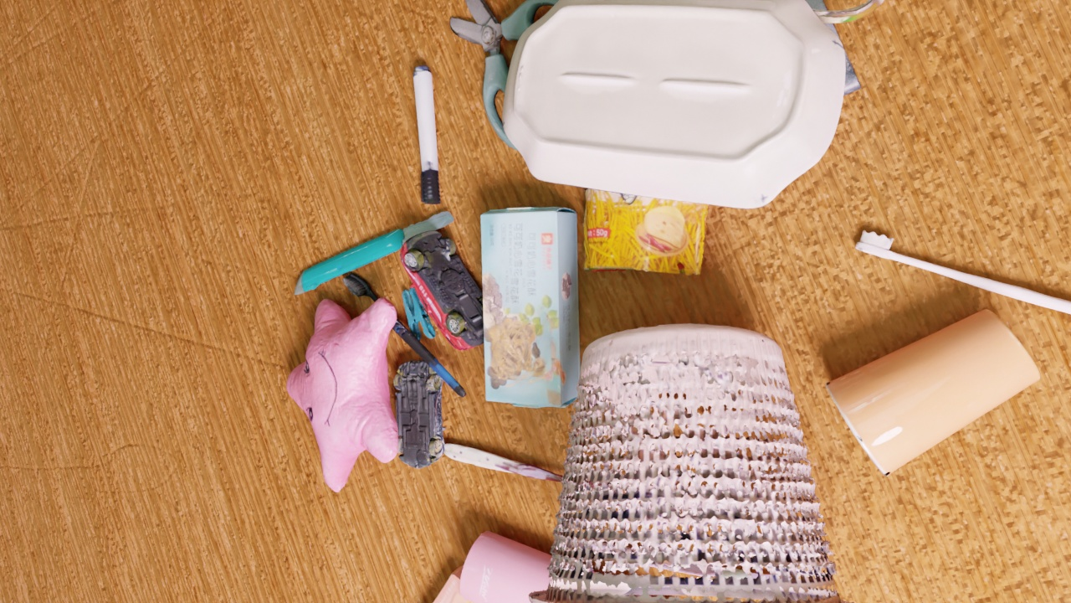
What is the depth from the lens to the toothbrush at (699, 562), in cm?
66.6
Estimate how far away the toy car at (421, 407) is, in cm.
75.6
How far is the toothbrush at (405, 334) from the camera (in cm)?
75.1
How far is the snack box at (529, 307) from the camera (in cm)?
68.6
